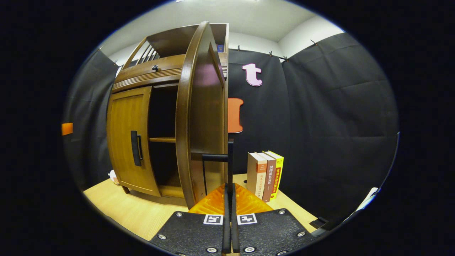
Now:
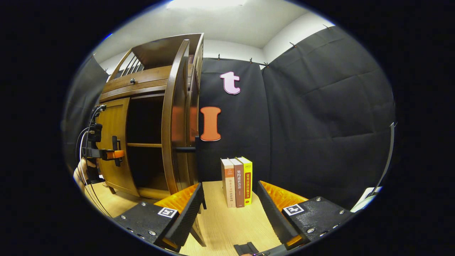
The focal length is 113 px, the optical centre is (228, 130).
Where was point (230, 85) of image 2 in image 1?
[252, 77]
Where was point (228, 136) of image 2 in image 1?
[250, 128]
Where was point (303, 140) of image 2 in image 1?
[322, 137]
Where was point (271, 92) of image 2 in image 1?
[292, 86]
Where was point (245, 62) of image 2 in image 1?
[265, 55]
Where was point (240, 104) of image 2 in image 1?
[261, 96]
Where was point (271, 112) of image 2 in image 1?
[291, 107]
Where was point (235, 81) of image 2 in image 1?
[257, 73]
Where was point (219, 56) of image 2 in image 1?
[238, 47]
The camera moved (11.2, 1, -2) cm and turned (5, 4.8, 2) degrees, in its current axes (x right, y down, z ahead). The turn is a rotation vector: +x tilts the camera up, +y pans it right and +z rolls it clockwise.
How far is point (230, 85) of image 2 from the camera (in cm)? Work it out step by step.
Match in image 1: (252, 77)
Lens distortion: too large to triangulate
Depth by eye ≈ 106.4 cm
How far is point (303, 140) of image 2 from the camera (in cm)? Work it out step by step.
Match in image 1: (322, 137)
Lens distortion: too large to triangulate
Depth by eye ≈ 74.7 cm
